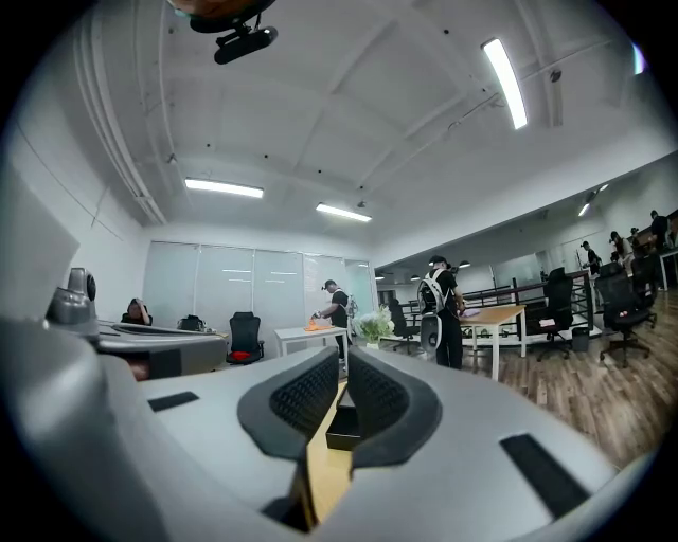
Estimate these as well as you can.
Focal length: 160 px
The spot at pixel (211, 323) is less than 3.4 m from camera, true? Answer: yes
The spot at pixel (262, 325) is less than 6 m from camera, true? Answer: yes
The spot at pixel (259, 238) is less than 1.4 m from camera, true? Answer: no
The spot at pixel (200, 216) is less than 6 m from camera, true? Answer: yes
